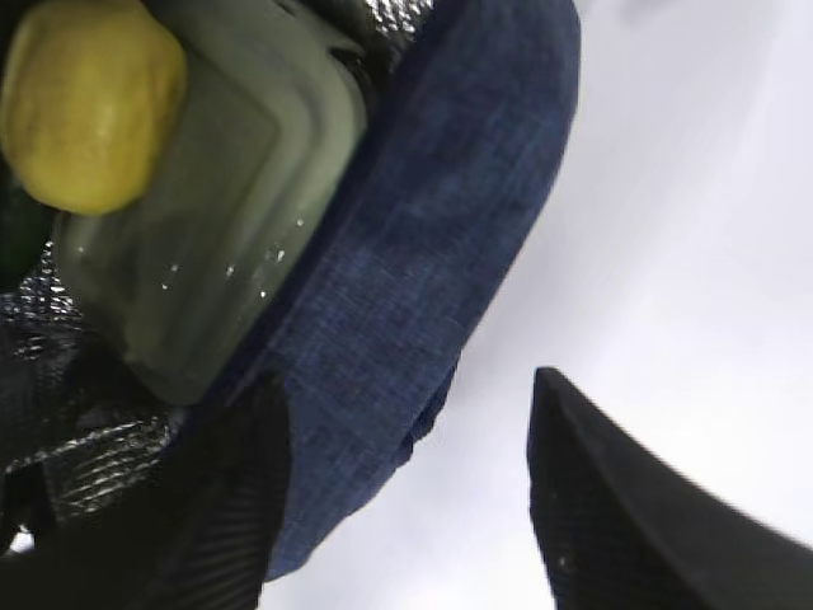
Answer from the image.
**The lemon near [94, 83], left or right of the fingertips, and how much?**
8.8 cm to the left

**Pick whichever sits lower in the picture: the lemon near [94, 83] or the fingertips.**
The fingertips

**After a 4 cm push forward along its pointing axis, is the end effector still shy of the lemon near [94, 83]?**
Yes

